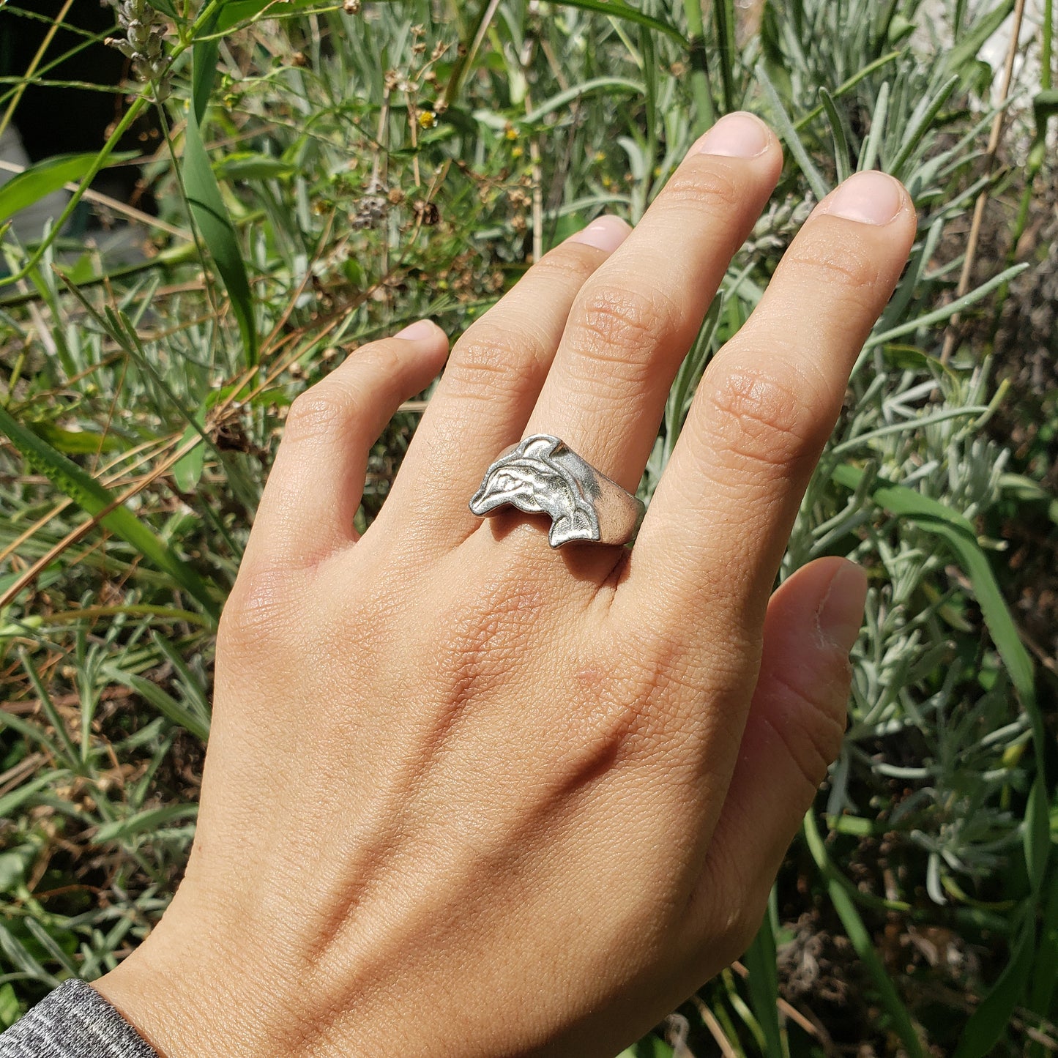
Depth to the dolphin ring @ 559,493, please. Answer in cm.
The camera is 20.2 cm from the dolphin ring @ 559,493.
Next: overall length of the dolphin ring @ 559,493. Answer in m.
Best guess, 0.023 m.
